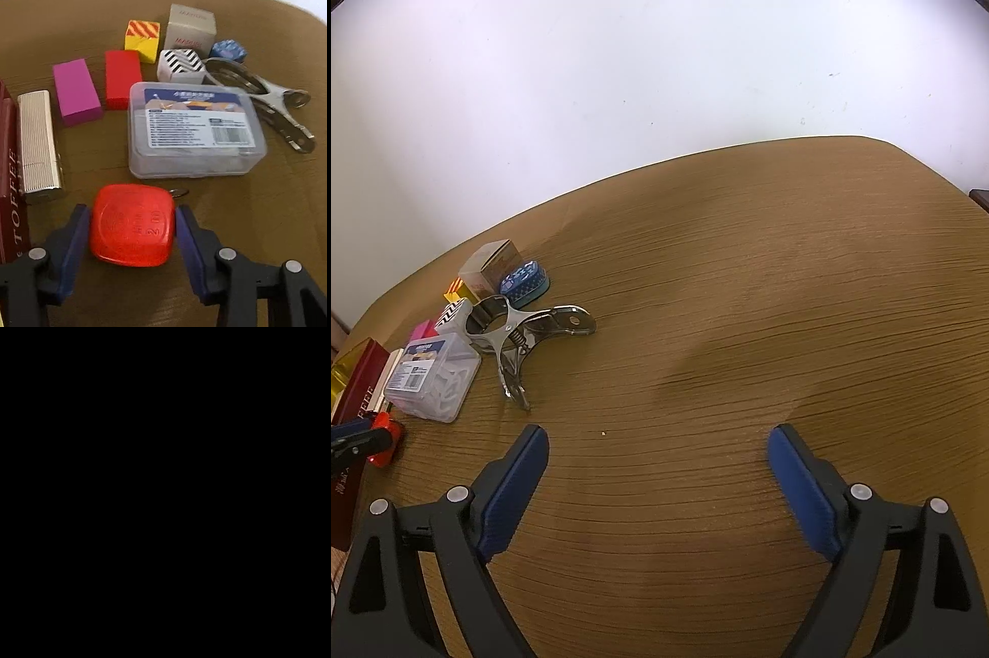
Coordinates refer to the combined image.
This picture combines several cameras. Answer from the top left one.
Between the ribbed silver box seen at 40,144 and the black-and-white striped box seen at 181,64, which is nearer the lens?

The ribbed silver box.

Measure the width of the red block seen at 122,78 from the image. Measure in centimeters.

3.0 centimeters.

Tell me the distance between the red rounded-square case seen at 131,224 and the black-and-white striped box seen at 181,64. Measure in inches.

5.2 inches.

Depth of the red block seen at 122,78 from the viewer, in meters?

0.180 meters.

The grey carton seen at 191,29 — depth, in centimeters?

18.4 centimeters.

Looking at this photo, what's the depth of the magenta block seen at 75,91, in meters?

0.167 meters.

